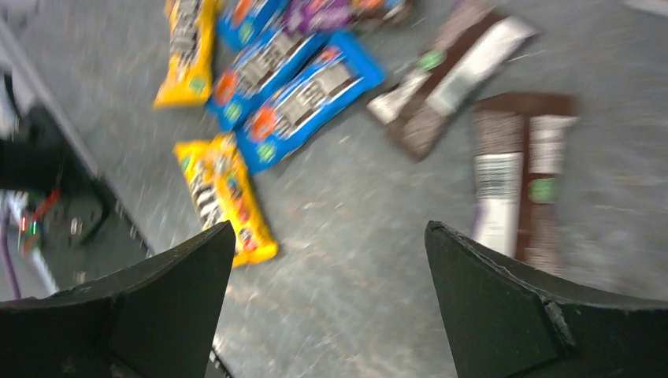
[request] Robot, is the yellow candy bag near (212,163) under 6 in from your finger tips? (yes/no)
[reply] no
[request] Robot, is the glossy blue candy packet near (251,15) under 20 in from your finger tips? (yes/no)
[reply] yes
